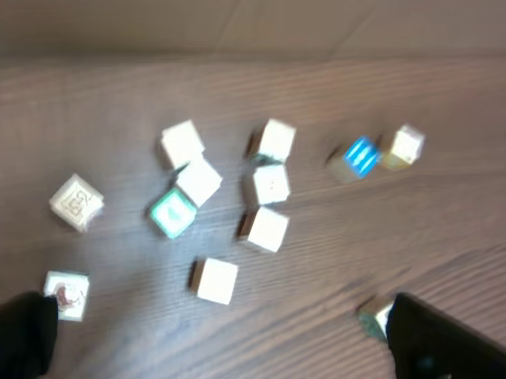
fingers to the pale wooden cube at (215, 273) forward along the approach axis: 161 millimeters
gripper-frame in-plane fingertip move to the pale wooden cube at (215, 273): right by 6 millimeters / down by 120 millimeters
